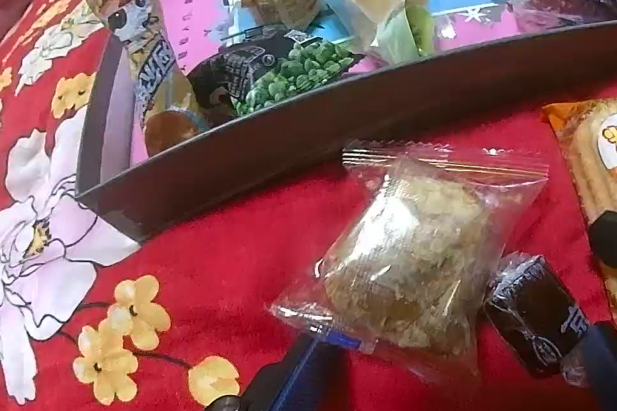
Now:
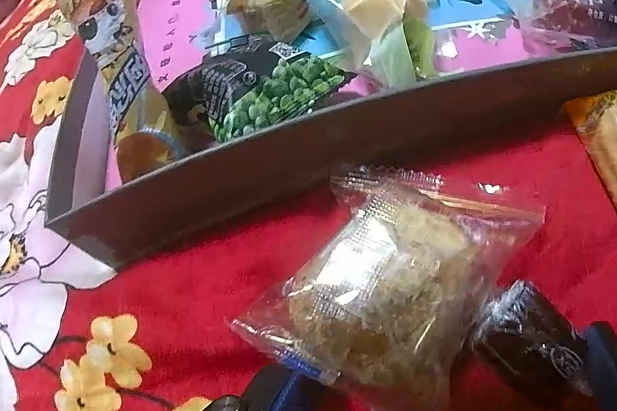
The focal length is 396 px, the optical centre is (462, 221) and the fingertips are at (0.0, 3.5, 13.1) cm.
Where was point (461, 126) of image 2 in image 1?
[461, 98]
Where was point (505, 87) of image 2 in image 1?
[500, 61]
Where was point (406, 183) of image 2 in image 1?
[416, 155]
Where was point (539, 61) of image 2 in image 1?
[531, 35]
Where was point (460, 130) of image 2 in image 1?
[460, 101]
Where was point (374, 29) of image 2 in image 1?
[379, 14]
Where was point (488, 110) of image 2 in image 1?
[484, 82]
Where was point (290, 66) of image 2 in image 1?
[304, 49]
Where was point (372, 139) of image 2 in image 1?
[380, 112]
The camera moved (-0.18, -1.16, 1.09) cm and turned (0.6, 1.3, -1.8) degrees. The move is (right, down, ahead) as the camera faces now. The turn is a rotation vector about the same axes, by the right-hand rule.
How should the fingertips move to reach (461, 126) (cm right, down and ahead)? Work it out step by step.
In image 1: (461, 98)
Lens distortion: small
Without the rotation = (461, 98) rotated by (-0.6, -1.3, 1.8) degrees = (456, 102)
Disparity in y = 102 - 126 = -24 px
Pixels from centre = 102 - 221 = -119 px
Depth = (focal length * move down - pixels from centre * move ahead) / disparity = (396 * (-1.16) - (-119) * 1.09) / (-24) = (-459.36 - (-129.71)) / (-24) = -329.65 / (-24) = 13.7 cm
Right of the camera = (x - centre x) * depth / focal length = (461 - 462) * 13.7 / 396 = 0.0 cm
Down from the camera = (y - centre y) * depth / focal length = (126 - 221) * 13.7 / 396 = -3.3 cm
From the fingertips = (right, down, depth) - fingertips = (0.0, -3.3, 13.7) - (0.0, 3.5, 13.1) = (0.0, -6.8, 0.6) cm
Between the fingers? no
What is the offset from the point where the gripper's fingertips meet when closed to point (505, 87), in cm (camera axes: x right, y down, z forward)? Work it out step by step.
In image 1: (500, 61)
Lens distortion: too large to triangulate
Depth ≈ 11.9 cm
Right of the camera ≈ 1.3 cm
Down from the camera ≈ -4.2 cm
From the fingertips = (right, down, depth) - fingertips = (1.3, -4.2, 11.9) - (0.0, 3.5, 13.1) = (1.3, -7.7, -1.2) cm
Between the fingers? no
